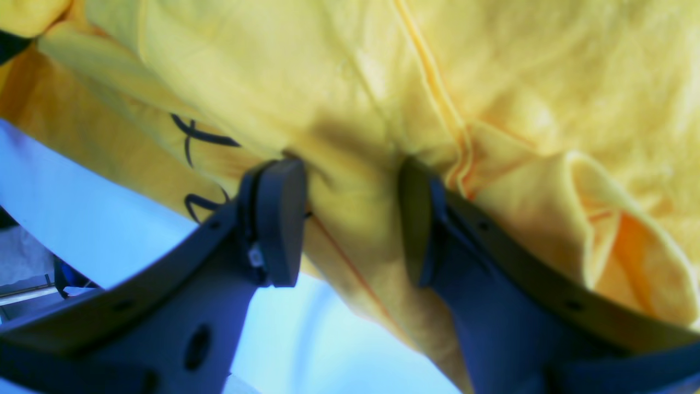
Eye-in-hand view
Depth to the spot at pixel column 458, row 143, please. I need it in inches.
4.2 inches

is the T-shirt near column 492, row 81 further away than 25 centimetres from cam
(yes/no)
no

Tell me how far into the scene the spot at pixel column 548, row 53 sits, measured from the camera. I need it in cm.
10.0 centimetres

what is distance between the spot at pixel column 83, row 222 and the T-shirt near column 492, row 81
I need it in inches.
10.8 inches

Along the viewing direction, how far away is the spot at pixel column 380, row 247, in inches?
4.6 inches

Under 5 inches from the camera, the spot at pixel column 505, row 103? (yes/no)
yes

